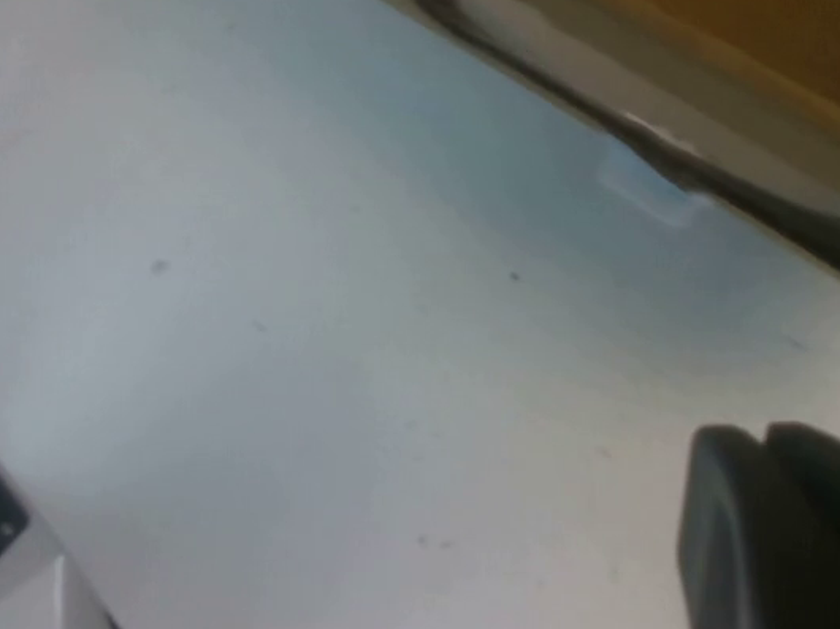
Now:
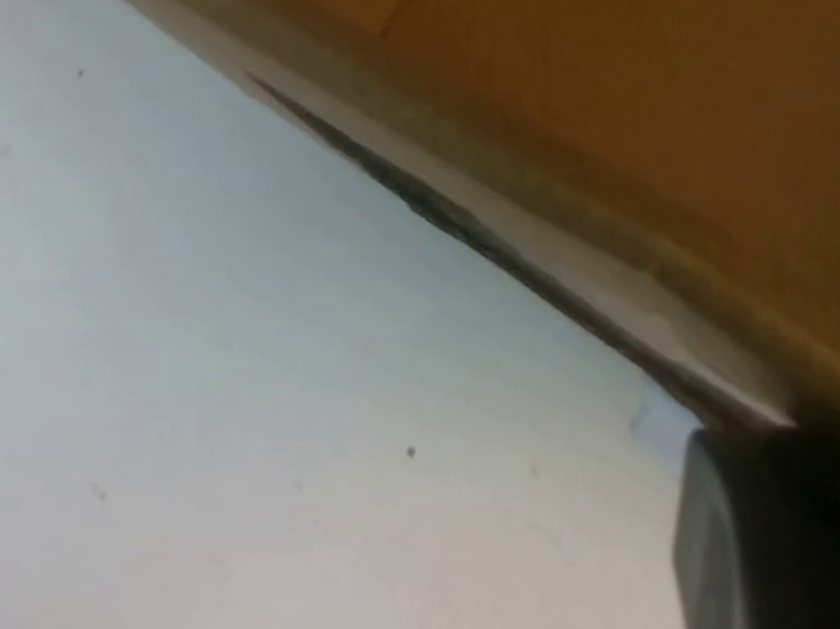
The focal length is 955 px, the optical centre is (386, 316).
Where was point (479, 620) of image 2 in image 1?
[567, 399]
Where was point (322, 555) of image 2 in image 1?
[435, 359]
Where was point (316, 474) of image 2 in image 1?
[430, 299]
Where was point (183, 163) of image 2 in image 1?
[322, 76]
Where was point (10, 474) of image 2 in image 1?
[179, 316]
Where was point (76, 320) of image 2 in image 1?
[234, 199]
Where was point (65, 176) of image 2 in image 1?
[226, 93]
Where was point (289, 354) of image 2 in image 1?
[408, 211]
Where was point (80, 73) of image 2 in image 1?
[239, 17]
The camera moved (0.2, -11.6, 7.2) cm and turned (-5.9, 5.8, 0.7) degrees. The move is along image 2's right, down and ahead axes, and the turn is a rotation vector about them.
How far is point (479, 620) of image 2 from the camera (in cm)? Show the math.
In image 1: (567, 399)
Lens distortion: small
Without the rotation = (567, 399) rotated by (5.9, -5.8, -0.7) degrees = (468, 298)
Parallax in y = 298 - 620 = -322 px
Pixels from centre = 298 - 316 = -18 px
Depth = (focal length · move down - pixels from centre · move ahead) / parallax = (955 · (-11.6) - (-18) · 7.2) / (-322) = (-11078 - (-129.6)) / (-322) = -10948.4 / (-322) = 34.0 cm
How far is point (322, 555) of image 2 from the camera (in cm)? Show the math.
In image 1: (435, 359)
Lens distortion: small
Without the rotation = (435, 359) rotated by (5.9, -5.8, -0.7) degrees = (338, 260)
Parallax in y = 260 - 555 = -295 px
Pixels from centre = 260 - 316 = -56 px
Depth = (focal length · move down - pixels from centre · move ahead) / parallax = (955 · (-11.6) - (-56) · 7.2) / (-295) = (-11078 - (-403.2)) / (-295) = -10674.8 / (-295) = 36.2 cm
